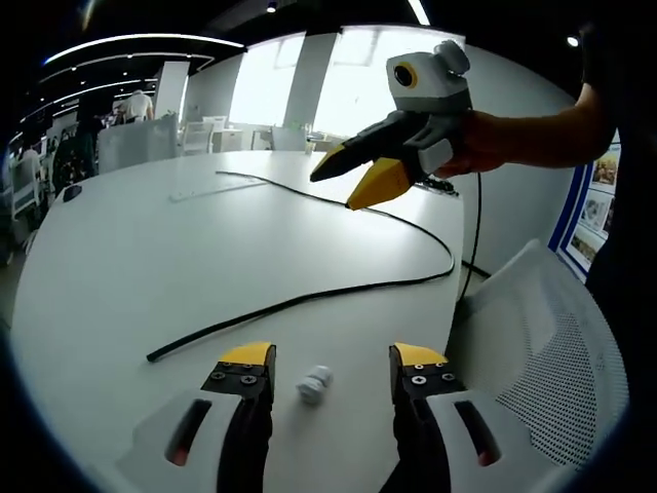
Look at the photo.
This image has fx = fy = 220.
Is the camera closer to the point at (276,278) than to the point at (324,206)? yes
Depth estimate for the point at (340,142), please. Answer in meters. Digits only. 2.752
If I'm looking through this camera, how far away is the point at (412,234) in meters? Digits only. 0.521
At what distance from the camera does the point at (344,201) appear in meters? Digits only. 0.621
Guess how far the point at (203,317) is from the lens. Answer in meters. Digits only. 0.192
